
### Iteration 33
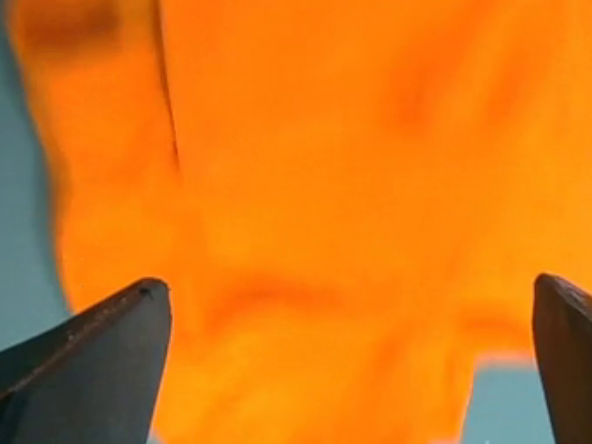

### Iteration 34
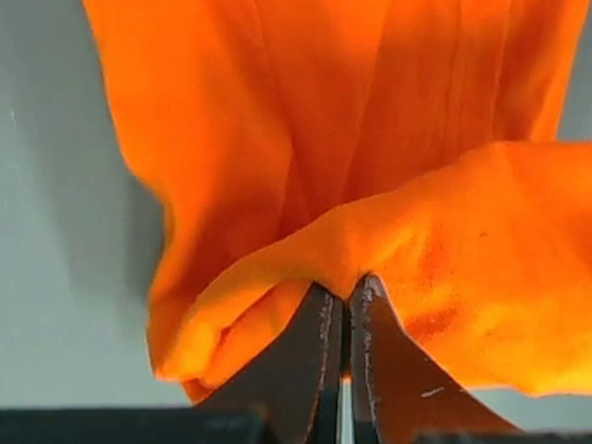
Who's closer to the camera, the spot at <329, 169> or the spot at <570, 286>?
the spot at <570, 286>
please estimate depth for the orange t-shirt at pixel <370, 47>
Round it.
25 cm
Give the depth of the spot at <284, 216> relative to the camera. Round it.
26 cm
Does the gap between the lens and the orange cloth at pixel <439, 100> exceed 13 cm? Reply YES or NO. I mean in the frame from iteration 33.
YES
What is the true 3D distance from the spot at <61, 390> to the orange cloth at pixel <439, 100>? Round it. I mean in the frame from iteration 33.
21 cm
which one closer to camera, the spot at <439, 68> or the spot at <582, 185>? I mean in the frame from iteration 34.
the spot at <582, 185>
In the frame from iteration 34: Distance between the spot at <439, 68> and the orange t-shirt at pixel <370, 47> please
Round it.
3 cm
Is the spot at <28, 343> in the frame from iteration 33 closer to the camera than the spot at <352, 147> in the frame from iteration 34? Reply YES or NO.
YES
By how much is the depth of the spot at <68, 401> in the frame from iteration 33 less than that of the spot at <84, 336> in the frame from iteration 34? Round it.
16 cm
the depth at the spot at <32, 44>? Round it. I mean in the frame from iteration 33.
20 cm
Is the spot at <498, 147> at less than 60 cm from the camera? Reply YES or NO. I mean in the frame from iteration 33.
YES
